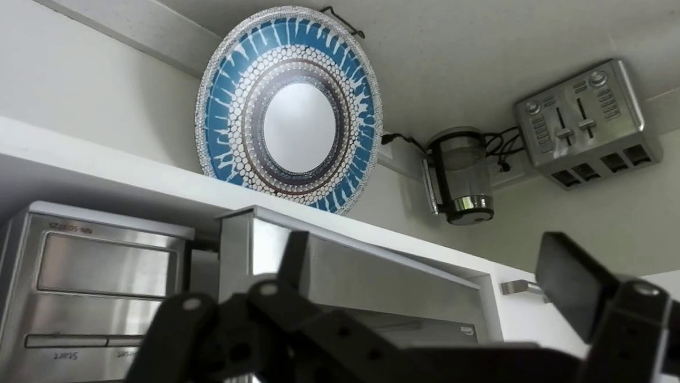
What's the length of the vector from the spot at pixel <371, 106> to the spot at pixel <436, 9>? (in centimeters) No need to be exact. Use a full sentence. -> From the spot at pixel <371, 106> to the spot at pixel <436, 9> it is 22 centimeters.
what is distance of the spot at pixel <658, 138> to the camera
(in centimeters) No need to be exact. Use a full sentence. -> The spot at pixel <658, 138> appears at a camera distance of 103 centimeters.
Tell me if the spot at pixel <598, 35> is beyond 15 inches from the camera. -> yes
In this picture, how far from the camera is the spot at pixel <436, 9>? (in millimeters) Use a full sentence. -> Seen from the camera, the spot at pixel <436, 9> lies at a depth of 797 millimeters.
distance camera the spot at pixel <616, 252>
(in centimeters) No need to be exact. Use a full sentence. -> The spot at pixel <616, 252> appears at a camera distance of 110 centimeters.
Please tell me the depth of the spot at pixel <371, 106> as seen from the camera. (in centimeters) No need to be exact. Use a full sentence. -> The spot at pixel <371, 106> is at a depth of 91 centimeters.
